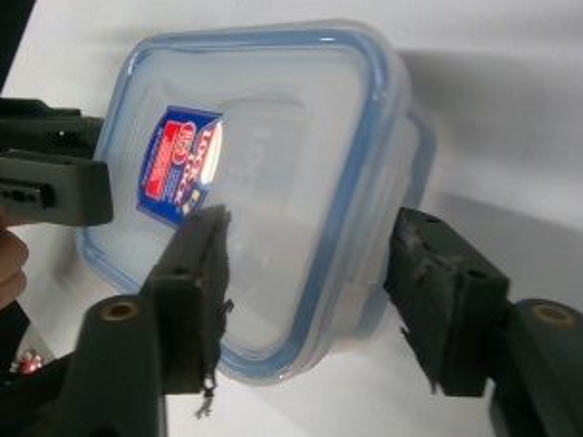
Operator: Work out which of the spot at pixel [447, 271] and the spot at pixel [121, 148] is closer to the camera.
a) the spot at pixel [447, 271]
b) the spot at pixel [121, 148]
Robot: a
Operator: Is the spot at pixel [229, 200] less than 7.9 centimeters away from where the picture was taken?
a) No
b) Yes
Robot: a
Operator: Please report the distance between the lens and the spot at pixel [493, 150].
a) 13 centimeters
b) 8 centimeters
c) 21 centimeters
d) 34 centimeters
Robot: a
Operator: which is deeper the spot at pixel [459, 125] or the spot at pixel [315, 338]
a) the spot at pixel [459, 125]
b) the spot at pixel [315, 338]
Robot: a
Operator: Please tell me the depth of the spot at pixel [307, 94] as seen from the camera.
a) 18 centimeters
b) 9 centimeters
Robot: b
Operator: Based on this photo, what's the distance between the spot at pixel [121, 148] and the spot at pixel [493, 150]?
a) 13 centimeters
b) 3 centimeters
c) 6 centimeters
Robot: a
